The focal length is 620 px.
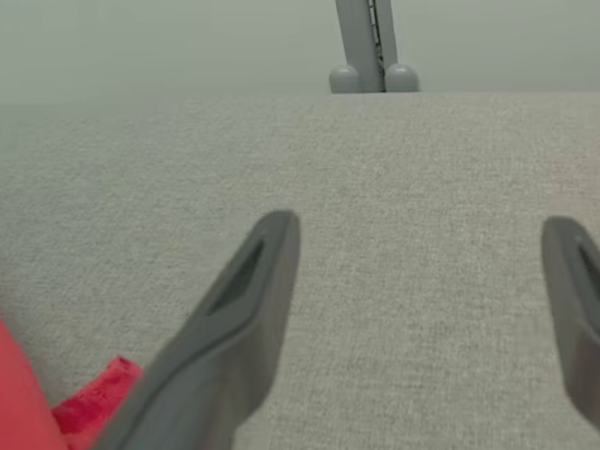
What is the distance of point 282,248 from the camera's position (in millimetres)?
99

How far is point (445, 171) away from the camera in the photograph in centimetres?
32.9

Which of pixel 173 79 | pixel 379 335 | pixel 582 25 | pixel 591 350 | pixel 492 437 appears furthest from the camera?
pixel 173 79

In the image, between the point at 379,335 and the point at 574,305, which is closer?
the point at 574,305

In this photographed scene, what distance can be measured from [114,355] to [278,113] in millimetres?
216

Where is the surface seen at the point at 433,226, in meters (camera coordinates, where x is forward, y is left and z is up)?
(0.292, -0.064, -0.001)

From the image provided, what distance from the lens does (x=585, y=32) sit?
2.037ft

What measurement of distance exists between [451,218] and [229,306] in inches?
8.76

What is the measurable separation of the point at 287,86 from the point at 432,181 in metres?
0.507

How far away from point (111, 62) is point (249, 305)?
839mm

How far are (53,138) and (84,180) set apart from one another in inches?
3.46

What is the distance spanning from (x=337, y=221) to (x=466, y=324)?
9.4 cm

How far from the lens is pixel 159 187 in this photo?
373mm

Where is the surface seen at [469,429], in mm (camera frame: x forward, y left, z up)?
(208, -57, -70)

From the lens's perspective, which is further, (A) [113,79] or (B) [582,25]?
(A) [113,79]

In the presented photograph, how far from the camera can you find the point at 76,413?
9.68 inches

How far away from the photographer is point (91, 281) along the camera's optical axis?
31.6cm

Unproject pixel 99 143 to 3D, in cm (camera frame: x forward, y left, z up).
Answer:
(44.4, 13.1, 5.5)

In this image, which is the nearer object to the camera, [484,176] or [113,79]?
[484,176]

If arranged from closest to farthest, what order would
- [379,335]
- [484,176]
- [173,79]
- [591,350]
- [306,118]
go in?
[591,350]
[379,335]
[484,176]
[306,118]
[173,79]

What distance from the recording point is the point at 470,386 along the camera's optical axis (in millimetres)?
221

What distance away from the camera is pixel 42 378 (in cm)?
27.6

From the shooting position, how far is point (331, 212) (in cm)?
31.8
